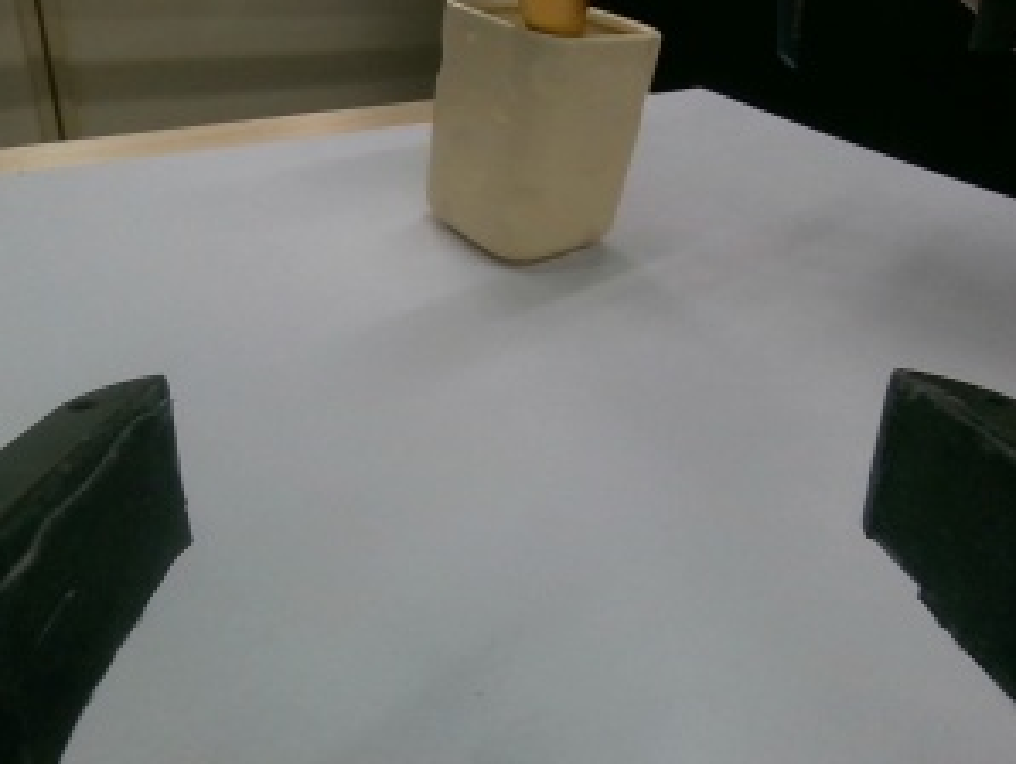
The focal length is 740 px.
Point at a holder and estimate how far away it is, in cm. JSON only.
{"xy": [540, 127], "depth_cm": 32.0}
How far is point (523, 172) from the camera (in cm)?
33.2
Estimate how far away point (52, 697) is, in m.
0.07
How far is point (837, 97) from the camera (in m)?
0.89
